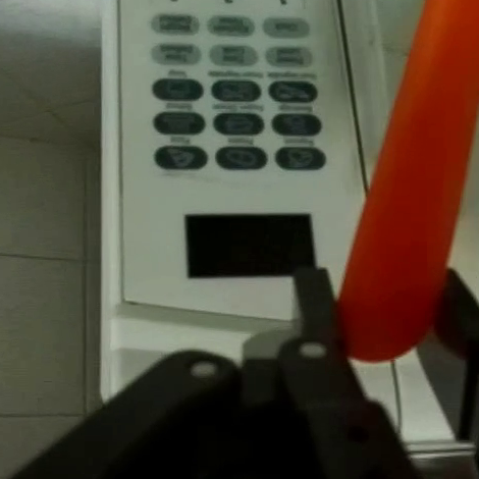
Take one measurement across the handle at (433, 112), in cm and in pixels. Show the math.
True size ≈ 1.7 cm
Opposite edges: (394, 103), (476, 123)
Size in the image = √((476 − 394)² + (123 − 103)²) = 84 px
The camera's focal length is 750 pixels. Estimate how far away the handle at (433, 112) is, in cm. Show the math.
Distance from the camera = focal length × true size / size in the image = 750 × 1.7 / 84 = 15.2 cm
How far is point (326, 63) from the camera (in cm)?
24.9
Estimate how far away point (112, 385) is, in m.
0.204
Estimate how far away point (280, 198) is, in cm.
22.9
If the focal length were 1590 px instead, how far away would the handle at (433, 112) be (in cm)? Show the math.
Distance from the camera = focal length × true size / size in the image = 1590 × 1.7 / 84 = 32.2 cm
